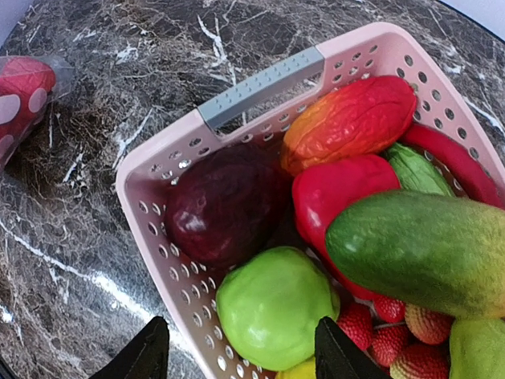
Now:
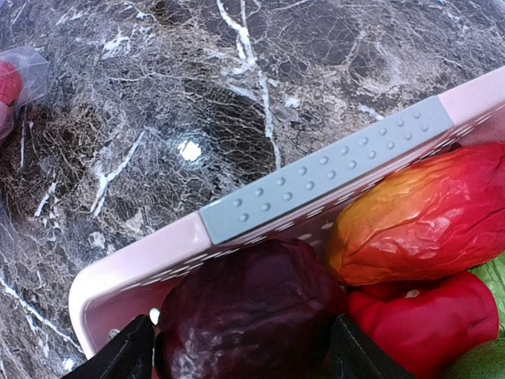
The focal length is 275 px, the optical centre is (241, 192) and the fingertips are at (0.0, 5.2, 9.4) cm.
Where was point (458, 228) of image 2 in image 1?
[350, 120]
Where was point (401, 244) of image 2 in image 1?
[318, 138]
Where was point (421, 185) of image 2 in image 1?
[326, 103]
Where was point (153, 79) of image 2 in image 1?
[157, 74]
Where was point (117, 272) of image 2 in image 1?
[148, 150]
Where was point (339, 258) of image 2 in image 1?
[285, 159]
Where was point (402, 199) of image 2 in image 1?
[316, 113]
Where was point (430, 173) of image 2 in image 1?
[332, 96]
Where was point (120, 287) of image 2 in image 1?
[150, 162]
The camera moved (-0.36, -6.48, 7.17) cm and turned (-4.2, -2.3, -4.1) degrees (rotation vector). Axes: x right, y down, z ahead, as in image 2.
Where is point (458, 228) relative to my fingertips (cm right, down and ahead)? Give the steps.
Match in image 1: (350, 120)
Lens distortion: too large to triangulate
Estimated depth ≈ 7.7 cm
Right of the camera ≈ 7.9 cm
Down from the camera ≈ 1.3 cm
Offset = (right, down, depth) − fingertips = (7.9, 1.3, 7.7) − (0.0, 5.2, 9.4) = (7.9, -3.9, -1.7) cm
Between the fingers? no
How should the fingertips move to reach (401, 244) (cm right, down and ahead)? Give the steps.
Match in image 1: (318, 138)
Lens distortion: too large to triangulate
Estimated depth ≈ 8.8 cm
Right of the camera ≈ 5.9 cm
Down from the camera ≈ 1.9 cm
Offset = (right, down, depth) − fingertips = (5.9, 1.9, 8.8) − (0.0, 5.2, 9.4) = (5.9, -3.3, -0.6) cm
Between the fingers? no
